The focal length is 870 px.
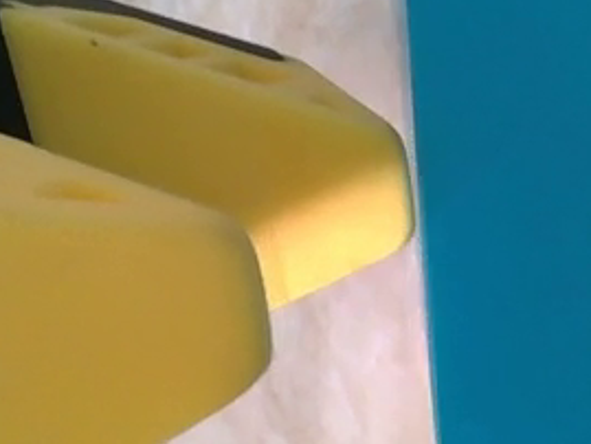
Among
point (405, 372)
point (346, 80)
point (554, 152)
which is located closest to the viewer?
point (554, 152)

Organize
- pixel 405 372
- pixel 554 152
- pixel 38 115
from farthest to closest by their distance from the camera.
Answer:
pixel 405 372, pixel 554 152, pixel 38 115

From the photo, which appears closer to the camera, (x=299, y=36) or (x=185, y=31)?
(x=185, y=31)

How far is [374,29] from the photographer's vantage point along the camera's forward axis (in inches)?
8.79

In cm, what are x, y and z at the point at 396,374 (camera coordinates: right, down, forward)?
(2.6, 3.9, 21.9)

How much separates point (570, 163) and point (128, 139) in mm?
85

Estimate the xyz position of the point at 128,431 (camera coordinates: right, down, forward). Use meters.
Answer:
(-0.013, 0.017, 0.070)

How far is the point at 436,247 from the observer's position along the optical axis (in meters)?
0.200

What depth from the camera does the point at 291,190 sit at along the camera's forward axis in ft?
0.341

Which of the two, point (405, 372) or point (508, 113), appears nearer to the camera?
point (508, 113)

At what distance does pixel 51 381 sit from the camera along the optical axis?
6.6 centimetres

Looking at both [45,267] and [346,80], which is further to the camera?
[346,80]

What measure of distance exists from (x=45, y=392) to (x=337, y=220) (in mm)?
46

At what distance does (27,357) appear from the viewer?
6.5cm

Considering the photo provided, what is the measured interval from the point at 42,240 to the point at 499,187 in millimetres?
128

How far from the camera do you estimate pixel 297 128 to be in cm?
10.3

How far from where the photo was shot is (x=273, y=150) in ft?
0.342

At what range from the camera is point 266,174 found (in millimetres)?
105

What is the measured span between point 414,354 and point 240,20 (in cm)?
14.3

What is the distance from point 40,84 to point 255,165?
1.28 inches

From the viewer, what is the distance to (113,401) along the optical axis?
6.9 cm

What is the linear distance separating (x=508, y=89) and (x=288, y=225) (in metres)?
0.088

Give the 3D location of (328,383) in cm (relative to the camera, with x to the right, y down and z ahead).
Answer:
(1.0, 4.8, 25.4)
